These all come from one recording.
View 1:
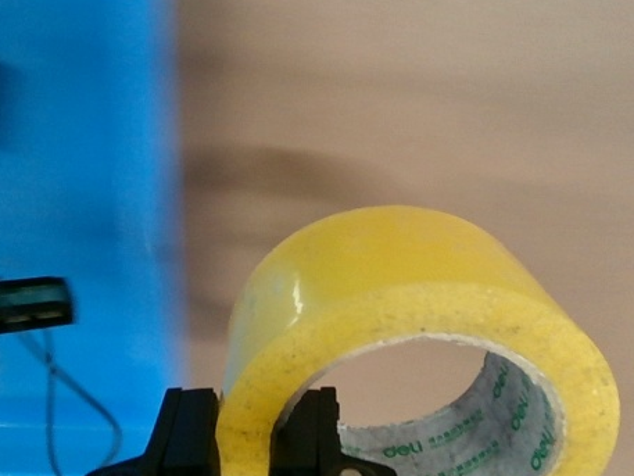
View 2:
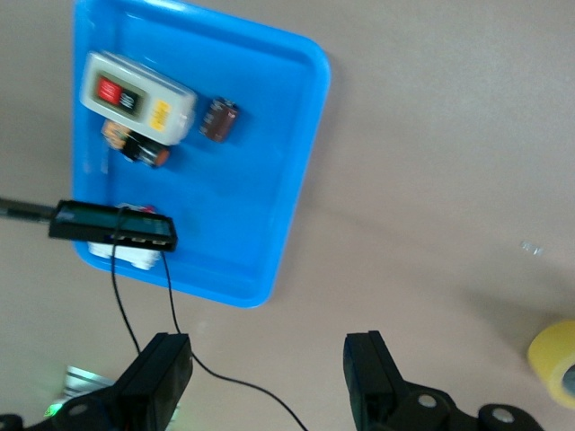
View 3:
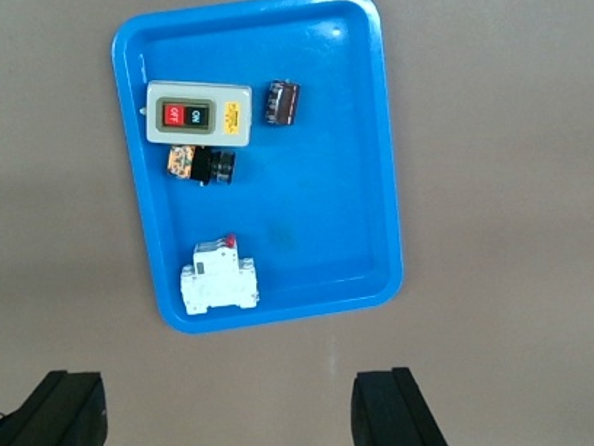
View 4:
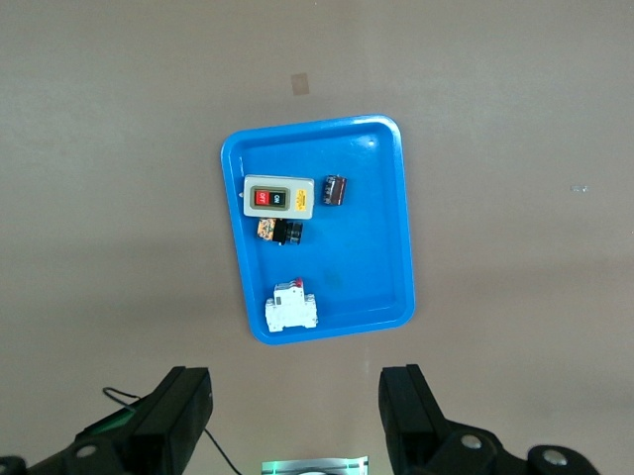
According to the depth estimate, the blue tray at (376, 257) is 62.1 cm from the camera.
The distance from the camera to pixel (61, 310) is 61.0 cm.
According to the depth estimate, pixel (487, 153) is 59.8 cm from the camera.
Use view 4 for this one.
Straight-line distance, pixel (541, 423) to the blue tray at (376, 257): 45.0 cm.
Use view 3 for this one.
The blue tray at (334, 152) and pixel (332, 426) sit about 33.0 cm from each other.
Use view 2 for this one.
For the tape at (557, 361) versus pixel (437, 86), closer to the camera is pixel (437, 86).
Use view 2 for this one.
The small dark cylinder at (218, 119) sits 37.1 cm from the camera.
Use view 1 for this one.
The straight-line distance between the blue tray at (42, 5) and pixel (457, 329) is 21.7 cm.
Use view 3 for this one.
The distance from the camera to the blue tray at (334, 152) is 60.2 cm.
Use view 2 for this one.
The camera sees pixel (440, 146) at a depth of 38.5 cm.
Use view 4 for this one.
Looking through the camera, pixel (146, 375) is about 64.0 cm away.
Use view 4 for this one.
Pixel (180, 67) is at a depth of 54.8 cm.
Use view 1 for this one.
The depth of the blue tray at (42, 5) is 22.0 cm.
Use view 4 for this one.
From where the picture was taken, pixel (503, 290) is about 64.5 cm away.
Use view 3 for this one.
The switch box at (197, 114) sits 52.3 cm from the camera.
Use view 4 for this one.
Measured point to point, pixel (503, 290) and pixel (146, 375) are 61.8 cm apart.
